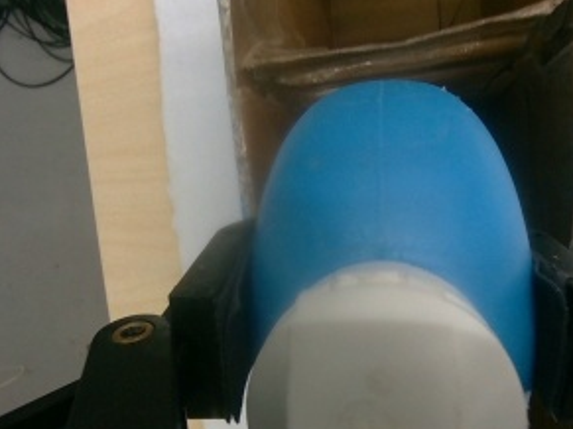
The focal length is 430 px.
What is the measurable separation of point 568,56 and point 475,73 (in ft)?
0.162

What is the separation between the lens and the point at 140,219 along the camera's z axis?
14.30 inches

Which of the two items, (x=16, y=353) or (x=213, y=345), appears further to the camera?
(x=16, y=353)

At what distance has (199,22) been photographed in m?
0.324

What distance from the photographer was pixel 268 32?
15.7cm

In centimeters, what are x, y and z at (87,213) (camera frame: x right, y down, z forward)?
(-50.1, -0.2, 114.9)

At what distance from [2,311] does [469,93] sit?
1414 mm

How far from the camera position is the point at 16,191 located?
121.7 centimetres

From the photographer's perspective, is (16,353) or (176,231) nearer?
(176,231)

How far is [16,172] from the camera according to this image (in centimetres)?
121.3

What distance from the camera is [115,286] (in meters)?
0.380

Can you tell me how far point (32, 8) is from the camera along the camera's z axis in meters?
1.132

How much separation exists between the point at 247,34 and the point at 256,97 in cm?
2.1

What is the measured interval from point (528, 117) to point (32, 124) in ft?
4.237

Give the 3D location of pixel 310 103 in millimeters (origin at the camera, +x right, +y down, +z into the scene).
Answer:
(11, -48, 185)

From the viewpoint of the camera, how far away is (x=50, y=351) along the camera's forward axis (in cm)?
122.2

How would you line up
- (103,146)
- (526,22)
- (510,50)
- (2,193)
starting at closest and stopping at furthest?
(526,22)
(510,50)
(103,146)
(2,193)
